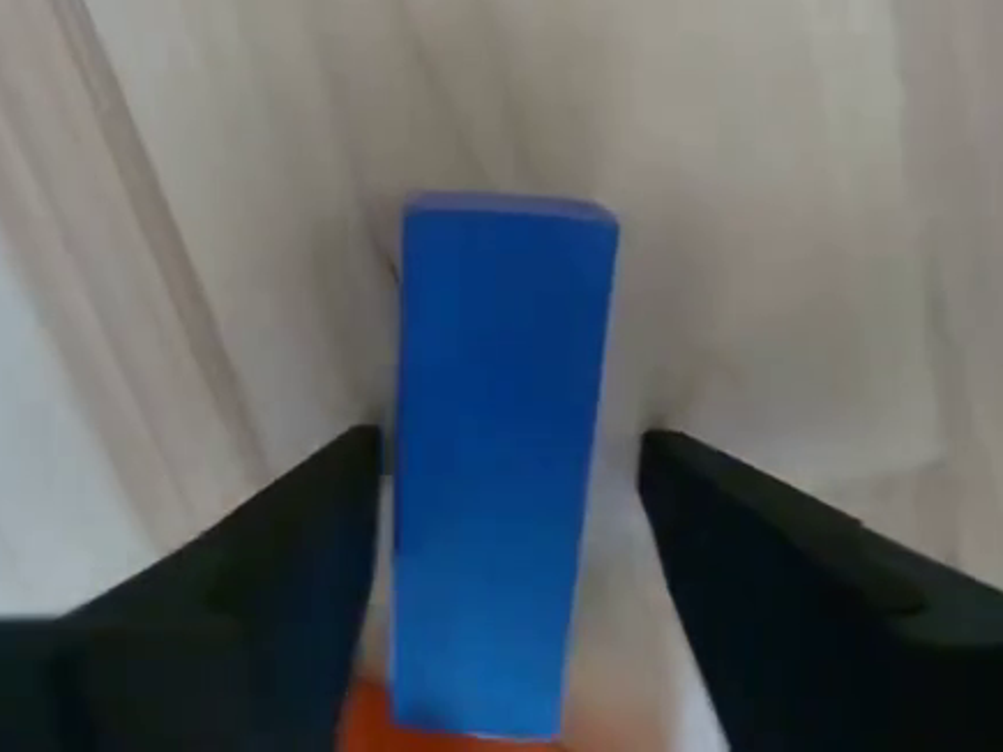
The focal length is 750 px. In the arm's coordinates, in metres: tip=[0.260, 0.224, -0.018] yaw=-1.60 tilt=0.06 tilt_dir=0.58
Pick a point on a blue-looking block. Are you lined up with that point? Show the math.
Blue-looking block: at (506, 317)
Going straight down, the gripper lands at: (528, 458)
Error right in the image: about -0.005 m
Error up in the image: about 0.026 m
Image right, in the arm's axes = (cos(yaw), sin(yaw)) = (cos(-1.60), sin(-1.60)) = (-0.029, -1.000)
Image up, in the arm's axes = (-sin(yaw), cos(yaw)) = (1.000, -0.029)
Move = error right * image right + error up * image up = -0.005 * (-0.029, -1.000) + 0.026 * (1.000, -0.029) = (0.026, 0.004) m
Goal = tip + move = (0.260, 0.224) + (0.026, 0.004) = (0.286, 0.228) m
Distance to move = sqrt(0.026^2 + 0.004^2) = 0.026 m
Lined up (within 0.02 m)? 0.026 >= 0.02, so no
